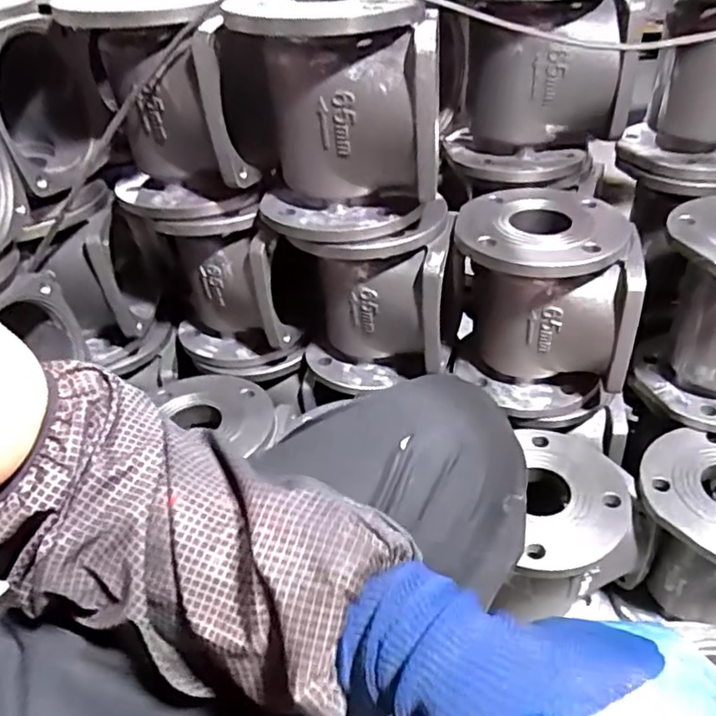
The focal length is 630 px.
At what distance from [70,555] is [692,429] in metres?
0.614

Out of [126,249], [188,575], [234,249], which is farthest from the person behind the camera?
[126,249]

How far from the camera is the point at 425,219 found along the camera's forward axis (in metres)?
0.634

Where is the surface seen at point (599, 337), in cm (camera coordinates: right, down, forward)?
(25.0, -2.1, 62.6)

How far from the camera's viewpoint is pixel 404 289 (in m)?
0.661

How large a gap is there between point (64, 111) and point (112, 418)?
1.931 ft

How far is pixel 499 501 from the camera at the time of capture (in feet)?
1.122

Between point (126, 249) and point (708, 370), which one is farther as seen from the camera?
point (126, 249)

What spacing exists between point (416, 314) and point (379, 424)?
0.334 metres

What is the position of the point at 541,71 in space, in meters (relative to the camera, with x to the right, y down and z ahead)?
(0.193, -0.299, 0.655)

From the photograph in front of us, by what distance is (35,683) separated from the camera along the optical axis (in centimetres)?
31.1

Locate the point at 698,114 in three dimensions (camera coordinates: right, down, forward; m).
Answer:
(0.426, -0.303, 0.759)

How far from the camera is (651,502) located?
1.925ft

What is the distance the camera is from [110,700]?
0.998ft

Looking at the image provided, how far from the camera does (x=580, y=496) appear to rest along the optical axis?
1.962 feet

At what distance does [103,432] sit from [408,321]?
1.375 ft

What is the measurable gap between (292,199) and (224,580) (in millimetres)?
481

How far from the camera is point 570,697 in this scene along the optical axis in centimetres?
18.7

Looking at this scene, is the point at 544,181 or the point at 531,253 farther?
the point at 544,181

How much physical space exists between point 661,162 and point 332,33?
16.19 inches

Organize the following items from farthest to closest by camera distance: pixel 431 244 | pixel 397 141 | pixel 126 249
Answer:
pixel 126 249 > pixel 431 244 > pixel 397 141

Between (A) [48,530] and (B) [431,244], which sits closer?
(A) [48,530]

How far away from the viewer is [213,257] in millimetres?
737
